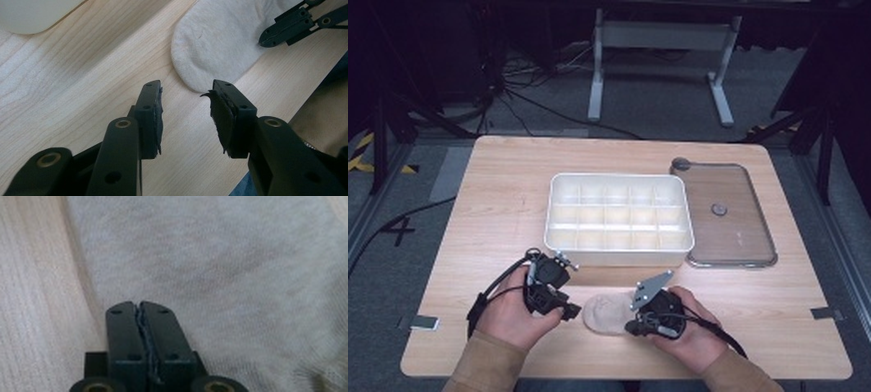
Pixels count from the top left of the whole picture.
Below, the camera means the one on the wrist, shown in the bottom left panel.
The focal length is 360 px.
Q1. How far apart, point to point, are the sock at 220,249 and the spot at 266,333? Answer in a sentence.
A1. I'd say 31 millimeters.

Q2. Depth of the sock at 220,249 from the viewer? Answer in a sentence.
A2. It's about 123 millimeters away.

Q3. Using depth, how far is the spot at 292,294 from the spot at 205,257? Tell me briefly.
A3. About 29 millimeters apart.

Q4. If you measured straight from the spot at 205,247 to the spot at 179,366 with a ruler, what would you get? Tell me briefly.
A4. Looks like 68 millimeters.

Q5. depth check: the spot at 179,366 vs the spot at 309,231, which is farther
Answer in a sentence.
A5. The spot at 309,231 sits farther back.

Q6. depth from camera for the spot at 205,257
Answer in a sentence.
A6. The camera is 122 millimeters from the spot at 205,257.

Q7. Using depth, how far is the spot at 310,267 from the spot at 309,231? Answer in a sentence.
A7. I get 13 millimeters.

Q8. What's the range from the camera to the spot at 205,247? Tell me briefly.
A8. Depth: 123 millimeters.

